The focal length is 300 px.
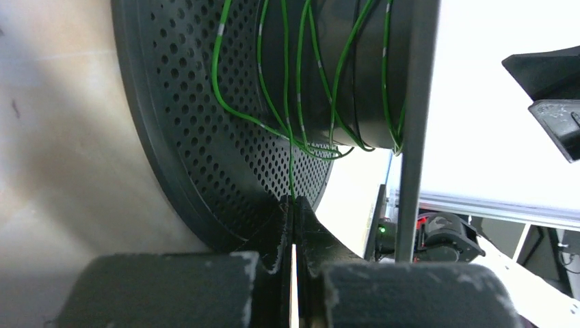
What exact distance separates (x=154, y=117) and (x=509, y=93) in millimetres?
703

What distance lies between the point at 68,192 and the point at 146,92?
1.11 inches

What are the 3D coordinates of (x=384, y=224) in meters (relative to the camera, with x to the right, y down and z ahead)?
(0.153, 0.104, 0.506)

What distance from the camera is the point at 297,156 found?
0.546ft

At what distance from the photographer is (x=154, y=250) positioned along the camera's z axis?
0.277 ft

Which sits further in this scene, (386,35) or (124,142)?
(386,35)

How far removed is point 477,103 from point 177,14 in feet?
2.268

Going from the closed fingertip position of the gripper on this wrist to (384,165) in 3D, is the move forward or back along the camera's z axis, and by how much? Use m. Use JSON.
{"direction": "forward", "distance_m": 0.415}

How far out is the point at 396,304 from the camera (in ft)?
0.099

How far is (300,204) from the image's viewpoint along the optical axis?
4.96 inches

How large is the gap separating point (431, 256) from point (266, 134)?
16.10 inches

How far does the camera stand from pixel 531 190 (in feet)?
2.406

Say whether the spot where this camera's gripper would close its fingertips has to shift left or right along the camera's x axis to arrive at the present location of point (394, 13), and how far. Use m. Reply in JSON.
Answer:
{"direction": "right", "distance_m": 0.031}

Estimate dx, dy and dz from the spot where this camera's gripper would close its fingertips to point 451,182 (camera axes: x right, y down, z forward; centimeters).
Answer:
(42.4, 3.1, 64.4)

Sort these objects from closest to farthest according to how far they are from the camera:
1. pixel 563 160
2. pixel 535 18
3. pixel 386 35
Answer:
pixel 386 35, pixel 535 18, pixel 563 160

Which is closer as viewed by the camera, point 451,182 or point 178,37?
point 178,37

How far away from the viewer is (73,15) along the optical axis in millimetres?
60

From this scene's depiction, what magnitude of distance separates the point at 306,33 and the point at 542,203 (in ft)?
2.992

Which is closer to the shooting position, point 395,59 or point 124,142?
point 124,142

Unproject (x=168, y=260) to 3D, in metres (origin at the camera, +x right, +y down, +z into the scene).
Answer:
(-0.014, 0.011, 0.034)

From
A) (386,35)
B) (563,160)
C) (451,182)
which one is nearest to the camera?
(386,35)

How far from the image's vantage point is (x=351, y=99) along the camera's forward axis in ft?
0.357

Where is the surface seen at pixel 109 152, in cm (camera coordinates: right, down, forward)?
(-4.4, -0.3, 7.0)

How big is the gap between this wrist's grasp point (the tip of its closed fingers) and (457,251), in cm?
39.0

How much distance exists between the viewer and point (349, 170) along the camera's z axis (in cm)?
30.2

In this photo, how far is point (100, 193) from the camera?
0.226 ft

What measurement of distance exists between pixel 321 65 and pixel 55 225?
3.55 inches
